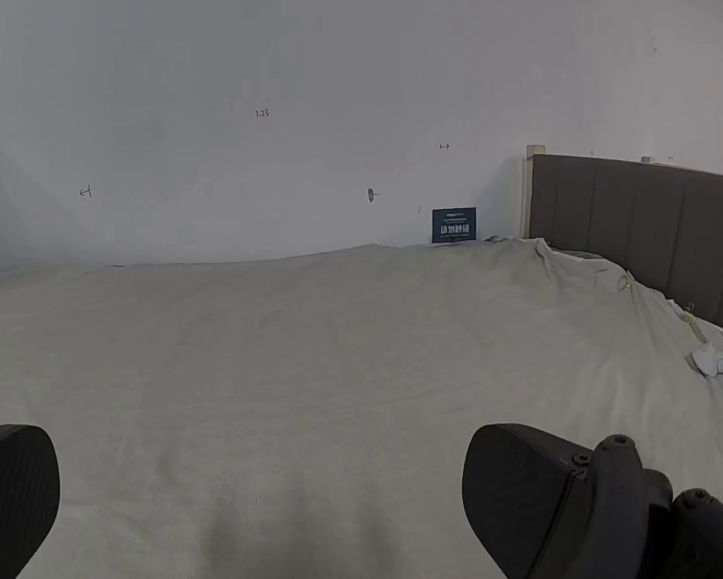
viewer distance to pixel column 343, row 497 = 34 cm
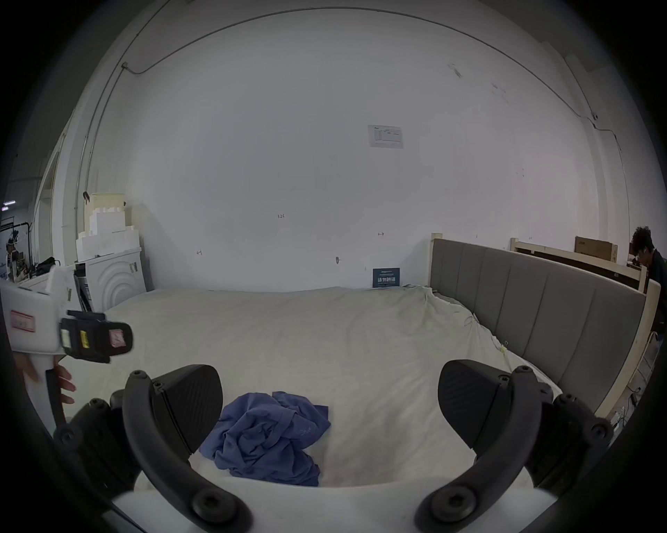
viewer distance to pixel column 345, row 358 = 54 cm
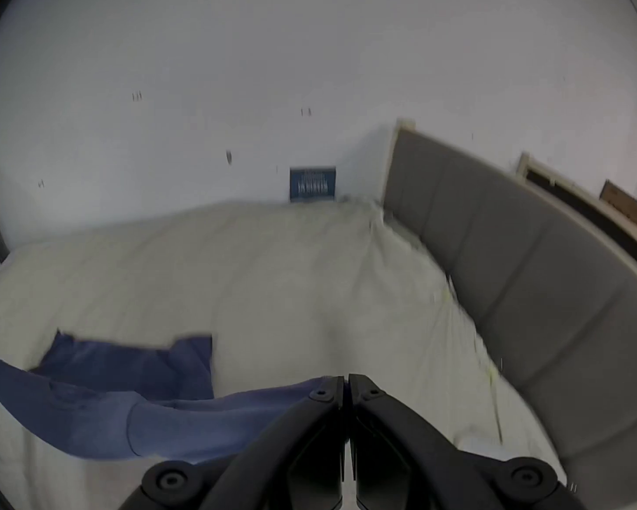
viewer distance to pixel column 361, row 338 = 42 cm
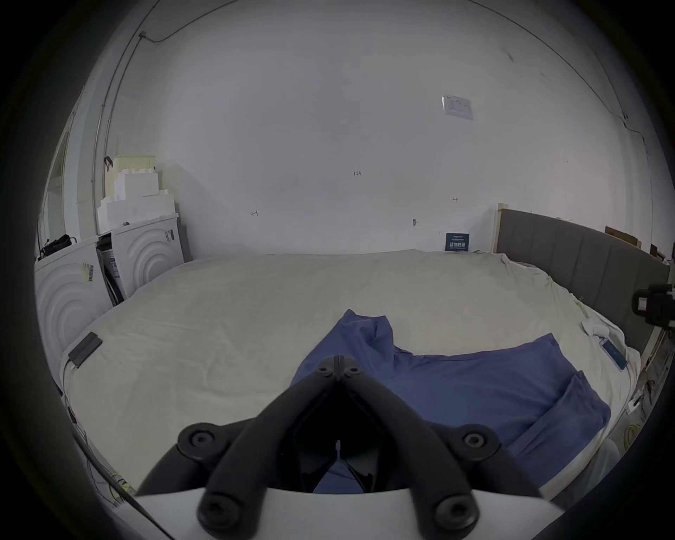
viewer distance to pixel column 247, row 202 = 113 cm
